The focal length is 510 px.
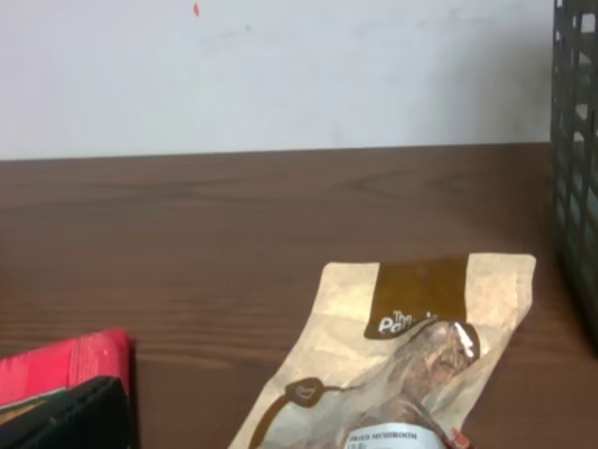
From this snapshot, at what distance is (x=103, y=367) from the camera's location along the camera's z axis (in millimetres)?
314

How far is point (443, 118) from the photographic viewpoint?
23.13 inches

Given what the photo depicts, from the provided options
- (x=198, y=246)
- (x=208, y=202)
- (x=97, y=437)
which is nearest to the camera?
(x=97, y=437)

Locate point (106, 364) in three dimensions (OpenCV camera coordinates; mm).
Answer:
(-113, 84, 317)

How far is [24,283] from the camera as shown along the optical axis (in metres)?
0.454

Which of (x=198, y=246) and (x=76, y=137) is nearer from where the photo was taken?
(x=198, y=246)

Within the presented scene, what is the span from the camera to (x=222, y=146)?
0.655 meters

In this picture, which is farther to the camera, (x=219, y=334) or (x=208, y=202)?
(x=208, y=202)

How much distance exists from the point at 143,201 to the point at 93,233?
0.067 m

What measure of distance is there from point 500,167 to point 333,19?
9.66 inches

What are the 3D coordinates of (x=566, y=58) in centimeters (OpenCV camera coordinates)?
(17.2, -10.7, 30.5)

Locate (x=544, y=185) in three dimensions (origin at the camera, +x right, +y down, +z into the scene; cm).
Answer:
(25.3, -4.0, 49.2)

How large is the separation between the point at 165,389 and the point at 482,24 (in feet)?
1.541

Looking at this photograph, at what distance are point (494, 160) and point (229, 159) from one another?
0.319m

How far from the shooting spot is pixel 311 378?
312 mm

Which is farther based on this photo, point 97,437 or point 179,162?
point 179,162

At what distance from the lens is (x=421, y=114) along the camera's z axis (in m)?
0.590

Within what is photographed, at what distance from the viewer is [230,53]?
23.20 inches

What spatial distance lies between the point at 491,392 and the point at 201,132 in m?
0.480

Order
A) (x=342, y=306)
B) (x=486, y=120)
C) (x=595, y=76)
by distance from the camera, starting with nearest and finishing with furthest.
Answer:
(x=595, y=76) < (x=342, y=306) < (x=486, y=120)

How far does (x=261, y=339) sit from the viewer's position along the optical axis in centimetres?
35.5

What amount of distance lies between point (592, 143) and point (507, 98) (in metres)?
0.323

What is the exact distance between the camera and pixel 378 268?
1.248 ft
